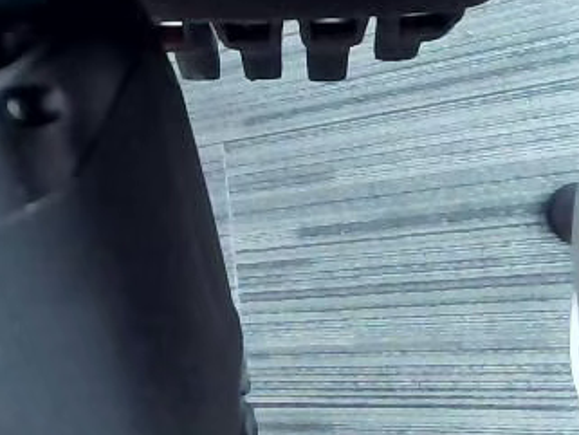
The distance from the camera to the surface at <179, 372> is 65mm.
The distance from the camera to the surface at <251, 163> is 653mm.
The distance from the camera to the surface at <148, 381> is 62mm.
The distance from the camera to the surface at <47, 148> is 46mm.
